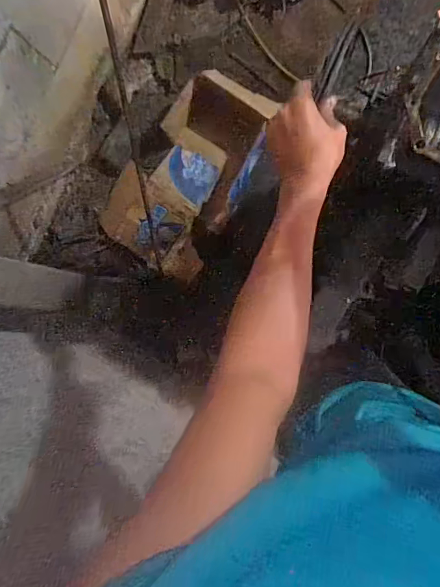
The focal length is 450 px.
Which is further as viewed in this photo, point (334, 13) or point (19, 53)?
point (334, 13)

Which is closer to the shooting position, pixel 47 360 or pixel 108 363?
pixel 47 360

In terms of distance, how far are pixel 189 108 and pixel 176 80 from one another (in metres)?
0.172

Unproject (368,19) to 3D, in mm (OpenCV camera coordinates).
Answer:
(435, -801, 1304)

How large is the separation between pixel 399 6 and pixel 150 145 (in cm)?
82.5

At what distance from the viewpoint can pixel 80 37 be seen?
1.155 m

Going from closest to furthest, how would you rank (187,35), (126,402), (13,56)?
1. (13,56)
2. (126,402)
3. (187,35)

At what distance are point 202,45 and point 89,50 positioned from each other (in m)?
0.362

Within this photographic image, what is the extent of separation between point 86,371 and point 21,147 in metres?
0.622

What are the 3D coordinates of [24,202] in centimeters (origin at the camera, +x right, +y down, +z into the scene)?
(-57.9, -26.9, 132.4)

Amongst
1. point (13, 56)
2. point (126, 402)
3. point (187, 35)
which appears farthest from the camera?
point (187, 35)

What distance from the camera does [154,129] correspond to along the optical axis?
1338 millimetres

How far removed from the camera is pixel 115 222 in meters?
1.401

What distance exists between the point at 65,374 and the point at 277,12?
1156 mm

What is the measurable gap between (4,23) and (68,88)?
279mm

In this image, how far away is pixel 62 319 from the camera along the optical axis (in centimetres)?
119.2

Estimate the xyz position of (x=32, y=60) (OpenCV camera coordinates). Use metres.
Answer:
(-0.447, -0.555, 1.062)

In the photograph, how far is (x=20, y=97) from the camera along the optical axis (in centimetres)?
109.2

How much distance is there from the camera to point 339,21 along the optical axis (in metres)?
1.319

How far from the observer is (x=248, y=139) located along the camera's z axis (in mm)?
1303

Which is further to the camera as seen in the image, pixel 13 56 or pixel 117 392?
pixel 117 392

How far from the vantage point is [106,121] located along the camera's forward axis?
4.599ft

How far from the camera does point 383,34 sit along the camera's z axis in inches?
50.95
